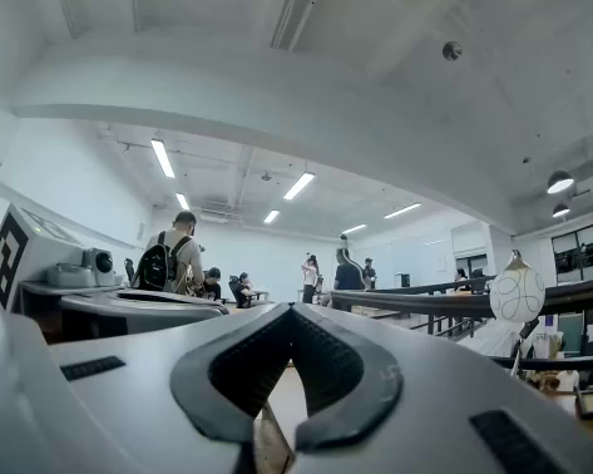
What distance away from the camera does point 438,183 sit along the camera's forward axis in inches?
81.47

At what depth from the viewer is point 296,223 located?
5.294 metres

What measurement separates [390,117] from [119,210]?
5368 mm

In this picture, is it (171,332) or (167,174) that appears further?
(167,174)

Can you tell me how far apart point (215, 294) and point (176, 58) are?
9.488 ft

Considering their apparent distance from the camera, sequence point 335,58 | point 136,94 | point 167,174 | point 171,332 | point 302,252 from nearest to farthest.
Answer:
point 171,332, point 136,94, point 335,58, point 167,174, point 302,252

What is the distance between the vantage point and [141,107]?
38.39 inches

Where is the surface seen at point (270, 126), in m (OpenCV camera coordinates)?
(-0.208, -0.868, 1.328)

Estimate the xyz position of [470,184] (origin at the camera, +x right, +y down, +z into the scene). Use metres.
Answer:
(2.879, -0.774, 2.399)

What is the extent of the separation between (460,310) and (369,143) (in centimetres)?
166.5

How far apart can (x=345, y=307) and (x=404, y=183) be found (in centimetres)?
155.8

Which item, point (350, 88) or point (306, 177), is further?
point (306, 177)

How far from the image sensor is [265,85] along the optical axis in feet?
4.545

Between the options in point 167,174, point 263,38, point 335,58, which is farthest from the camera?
point 167,174

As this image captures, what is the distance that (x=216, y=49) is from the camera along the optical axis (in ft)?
4.152

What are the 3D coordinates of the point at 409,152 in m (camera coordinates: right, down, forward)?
(1.347, -0.974, 1.915)

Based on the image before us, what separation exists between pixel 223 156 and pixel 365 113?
2.590 m

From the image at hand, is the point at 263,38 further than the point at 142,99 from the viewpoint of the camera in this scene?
Yes

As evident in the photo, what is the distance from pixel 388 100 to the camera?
1.918 m

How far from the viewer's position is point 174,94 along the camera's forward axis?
3.564 feet

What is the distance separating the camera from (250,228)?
5.165 meters

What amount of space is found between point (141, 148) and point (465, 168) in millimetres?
5793

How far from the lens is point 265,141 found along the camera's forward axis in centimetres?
139.6
